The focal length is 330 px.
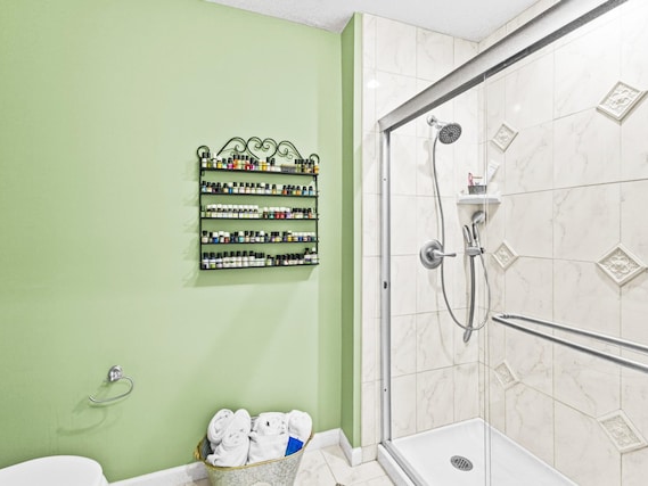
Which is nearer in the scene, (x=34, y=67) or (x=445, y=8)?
(x=34, y=67)

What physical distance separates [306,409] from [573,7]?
1.96 meters

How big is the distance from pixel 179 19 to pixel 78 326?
4.86ft

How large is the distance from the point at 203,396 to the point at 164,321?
1.38 feet

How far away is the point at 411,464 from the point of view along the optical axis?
1608 millimetres

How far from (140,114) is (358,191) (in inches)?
43.1

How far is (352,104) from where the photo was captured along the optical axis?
1758mm

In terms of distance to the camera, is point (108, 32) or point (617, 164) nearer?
point (617, 164)

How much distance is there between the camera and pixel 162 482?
1.58 m

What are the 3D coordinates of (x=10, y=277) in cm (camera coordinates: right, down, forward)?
(-128, 14, 137)

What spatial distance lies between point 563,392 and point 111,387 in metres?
1.78

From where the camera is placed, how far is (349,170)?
181 cm

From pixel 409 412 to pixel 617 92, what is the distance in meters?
1.53

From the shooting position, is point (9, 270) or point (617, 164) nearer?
point (617, 164)

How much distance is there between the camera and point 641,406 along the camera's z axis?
898mm

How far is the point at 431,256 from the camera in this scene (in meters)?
1.55

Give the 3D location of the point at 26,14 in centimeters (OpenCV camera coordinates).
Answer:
(-123, -95, 139)

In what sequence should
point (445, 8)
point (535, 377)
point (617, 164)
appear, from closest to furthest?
1. point (617, 164)
2. point (535, 377)
3. point (445, 8)

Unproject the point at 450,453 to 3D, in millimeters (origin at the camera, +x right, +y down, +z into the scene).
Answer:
(586, 976, 1548)

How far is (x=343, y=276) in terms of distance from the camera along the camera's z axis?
6.14ft

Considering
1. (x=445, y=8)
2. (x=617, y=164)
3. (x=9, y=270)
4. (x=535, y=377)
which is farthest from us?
(x=445, y=8)

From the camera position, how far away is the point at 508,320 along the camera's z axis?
120 centimetres

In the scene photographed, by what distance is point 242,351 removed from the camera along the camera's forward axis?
5.59 feet
